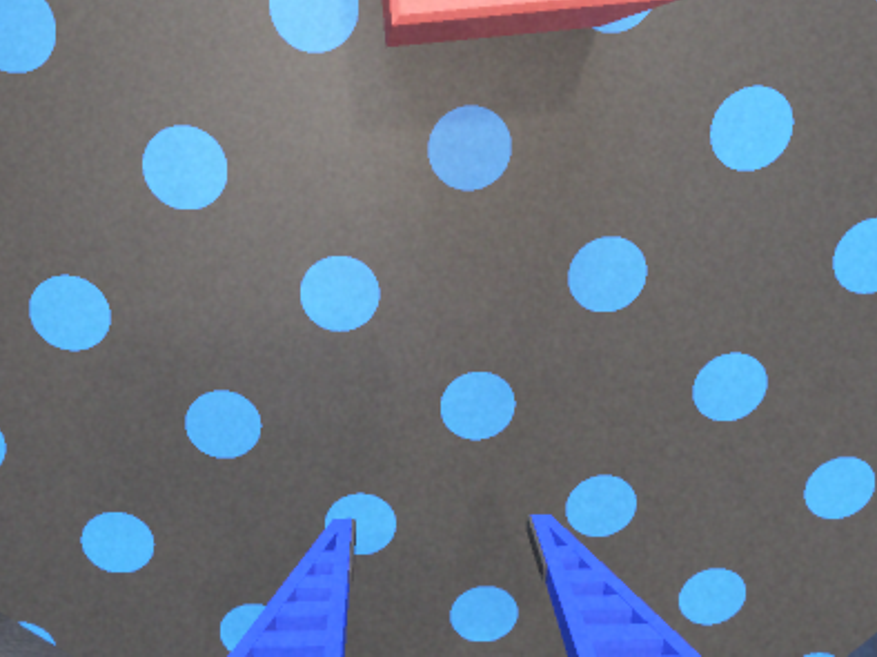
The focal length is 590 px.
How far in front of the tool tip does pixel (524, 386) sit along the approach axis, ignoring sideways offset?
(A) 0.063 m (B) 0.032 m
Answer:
B
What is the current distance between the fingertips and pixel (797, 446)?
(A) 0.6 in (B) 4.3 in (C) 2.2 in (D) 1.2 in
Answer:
B
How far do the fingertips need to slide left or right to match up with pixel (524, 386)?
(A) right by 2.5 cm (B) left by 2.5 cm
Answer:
A
